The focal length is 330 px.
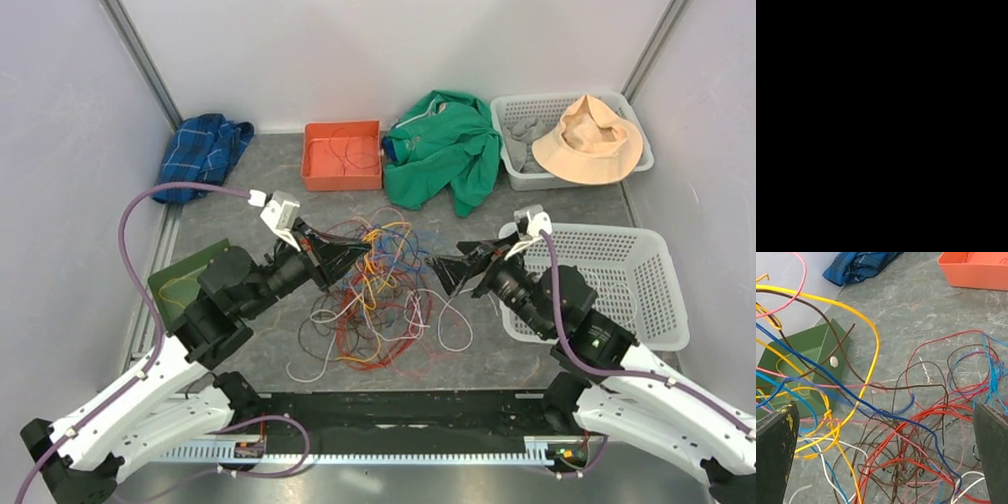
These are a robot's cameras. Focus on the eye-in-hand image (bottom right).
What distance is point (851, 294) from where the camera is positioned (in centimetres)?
80.7

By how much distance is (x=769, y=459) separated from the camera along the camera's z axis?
114 mm

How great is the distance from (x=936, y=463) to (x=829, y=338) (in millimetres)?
324

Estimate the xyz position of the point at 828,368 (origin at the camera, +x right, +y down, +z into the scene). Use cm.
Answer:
(-9.9, -1.7, 61.1)

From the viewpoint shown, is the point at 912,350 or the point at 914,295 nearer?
the point at 912,350

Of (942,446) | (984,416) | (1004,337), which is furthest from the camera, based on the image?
(1004,337)

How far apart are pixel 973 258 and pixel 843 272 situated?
31.4 centimetres

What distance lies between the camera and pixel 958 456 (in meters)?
0.43

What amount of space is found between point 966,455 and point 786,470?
1.090 feet

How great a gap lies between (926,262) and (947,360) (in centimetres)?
29.5

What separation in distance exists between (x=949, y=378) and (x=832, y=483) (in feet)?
0.80

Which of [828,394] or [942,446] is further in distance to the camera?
[828,394]

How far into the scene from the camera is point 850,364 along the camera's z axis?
0.65 meters

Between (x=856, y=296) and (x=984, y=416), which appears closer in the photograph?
(x=984, y=416)

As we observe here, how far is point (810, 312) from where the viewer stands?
881 mm

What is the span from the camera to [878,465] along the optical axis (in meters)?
0.48

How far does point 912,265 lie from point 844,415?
1.270ft

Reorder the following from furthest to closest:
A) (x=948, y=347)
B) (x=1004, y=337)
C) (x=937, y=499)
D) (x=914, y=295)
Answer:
1. (x=914, y=295)
2. (x=948, y=347)
3. (x=1004, y=337)
4. (x=937, y=499)

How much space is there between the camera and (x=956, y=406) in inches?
18.52

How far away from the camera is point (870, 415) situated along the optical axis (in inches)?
21.70

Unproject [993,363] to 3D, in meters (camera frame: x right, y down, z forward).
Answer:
(0.166, -0.021, 0.481)

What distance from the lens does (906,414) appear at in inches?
20.26

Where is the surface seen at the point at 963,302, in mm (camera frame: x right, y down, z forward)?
(148, -137, 587)
